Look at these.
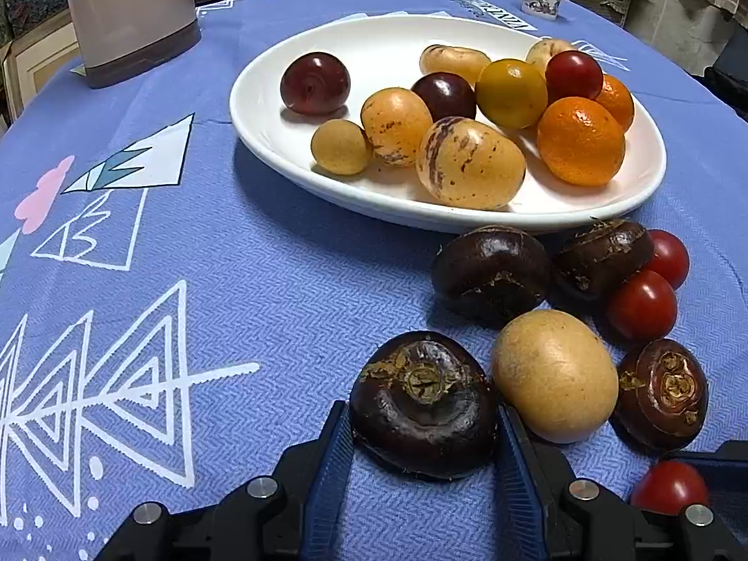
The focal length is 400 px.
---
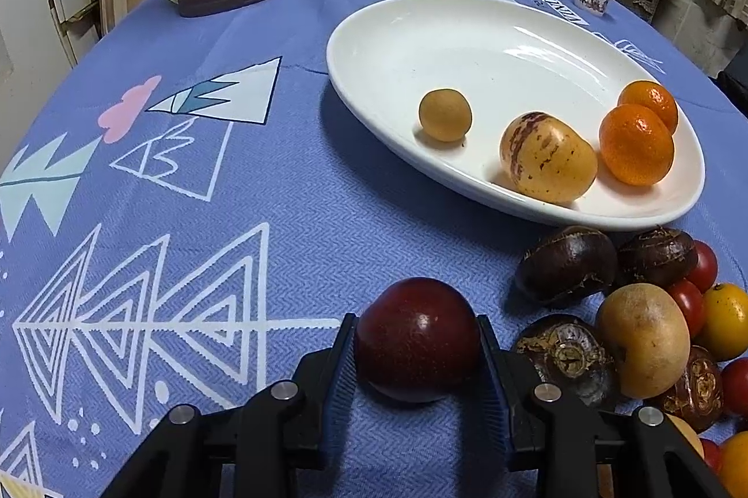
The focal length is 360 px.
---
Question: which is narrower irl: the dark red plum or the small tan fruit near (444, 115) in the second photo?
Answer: the small tan fruit

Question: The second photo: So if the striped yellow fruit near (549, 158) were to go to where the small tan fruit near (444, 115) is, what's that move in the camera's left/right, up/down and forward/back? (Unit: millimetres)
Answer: 40mm left; 26mm up; 27mm forward

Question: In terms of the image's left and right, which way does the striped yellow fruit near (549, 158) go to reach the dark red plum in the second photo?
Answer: left

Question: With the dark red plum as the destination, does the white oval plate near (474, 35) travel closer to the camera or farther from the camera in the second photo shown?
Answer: closer

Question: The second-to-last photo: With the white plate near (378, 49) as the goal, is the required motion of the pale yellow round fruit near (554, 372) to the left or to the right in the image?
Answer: left

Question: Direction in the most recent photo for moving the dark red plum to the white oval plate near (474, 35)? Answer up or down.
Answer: up

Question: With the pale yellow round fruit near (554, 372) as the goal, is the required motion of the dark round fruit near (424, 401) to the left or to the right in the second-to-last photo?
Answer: right

